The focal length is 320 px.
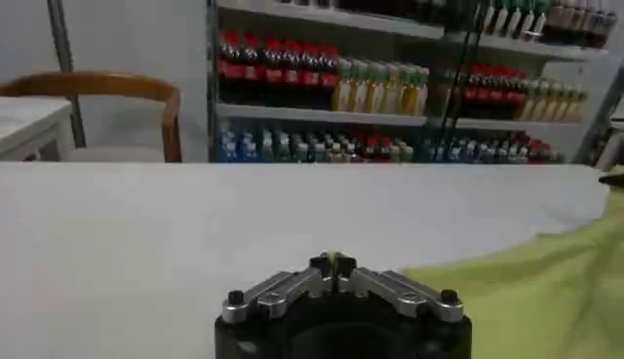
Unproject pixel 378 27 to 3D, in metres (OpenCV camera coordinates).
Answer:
(0.247, -0.585, 1.204)

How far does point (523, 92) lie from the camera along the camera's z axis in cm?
154.4

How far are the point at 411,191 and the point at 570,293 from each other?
231mm

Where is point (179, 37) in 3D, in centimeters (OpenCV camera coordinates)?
(-63.3, -69.4, 152.0)

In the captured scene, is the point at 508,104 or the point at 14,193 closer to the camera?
the point at 14,193

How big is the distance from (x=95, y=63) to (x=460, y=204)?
1.70 m

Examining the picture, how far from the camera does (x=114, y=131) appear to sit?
163.6 cm

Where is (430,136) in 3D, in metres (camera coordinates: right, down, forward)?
(0.522, -0.211, 1.428)

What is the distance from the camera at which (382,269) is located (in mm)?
317

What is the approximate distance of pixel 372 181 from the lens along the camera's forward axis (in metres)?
0.51

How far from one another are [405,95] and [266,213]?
45.99 inches

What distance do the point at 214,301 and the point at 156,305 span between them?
4.3 cm

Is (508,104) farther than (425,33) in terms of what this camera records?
Yes

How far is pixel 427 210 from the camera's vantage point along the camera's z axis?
44.7 centimetres

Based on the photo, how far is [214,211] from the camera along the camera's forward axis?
38.1 cm

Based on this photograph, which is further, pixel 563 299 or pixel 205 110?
pixel 205 110

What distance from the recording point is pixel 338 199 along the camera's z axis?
0.44 meters

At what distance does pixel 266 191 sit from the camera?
44.0cm

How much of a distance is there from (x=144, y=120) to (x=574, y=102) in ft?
7.35

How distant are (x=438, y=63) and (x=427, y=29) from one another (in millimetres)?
154

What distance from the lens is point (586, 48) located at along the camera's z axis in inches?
62.21

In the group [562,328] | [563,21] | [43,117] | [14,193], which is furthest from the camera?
[563,21]

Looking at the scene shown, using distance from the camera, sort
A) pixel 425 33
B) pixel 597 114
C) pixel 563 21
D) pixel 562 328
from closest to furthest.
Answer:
pixel 562 328 → pixel 425 33 → pixel 563 21 → pixel 597 114
